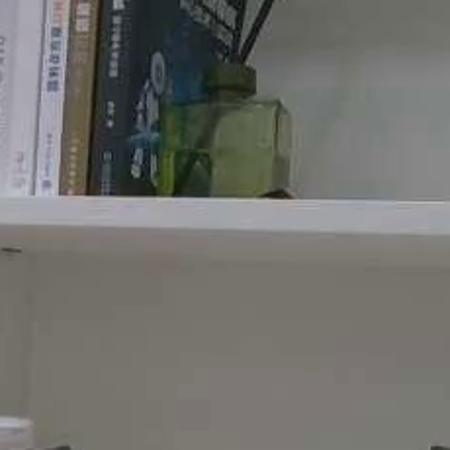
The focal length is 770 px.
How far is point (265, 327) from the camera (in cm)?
66.7
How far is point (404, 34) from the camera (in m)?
0.650
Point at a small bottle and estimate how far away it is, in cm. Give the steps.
Position in the image: (224, 141)
Edge pixels: (161, 130), (290, 130)
Apparent size = 290 - 161 = 129 px
Physical size ≈ 9.4 cm
Distance = focal length · physical size / apparent size = 770 · 9.4 / 129 = 56.1 cm
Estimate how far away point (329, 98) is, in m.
0.664
